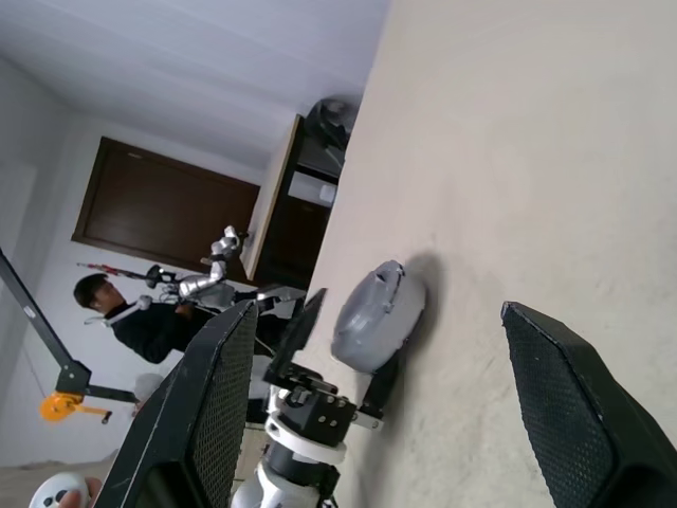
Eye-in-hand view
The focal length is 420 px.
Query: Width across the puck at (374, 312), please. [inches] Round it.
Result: 3 in
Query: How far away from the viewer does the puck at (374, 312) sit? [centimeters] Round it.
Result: 32 cm
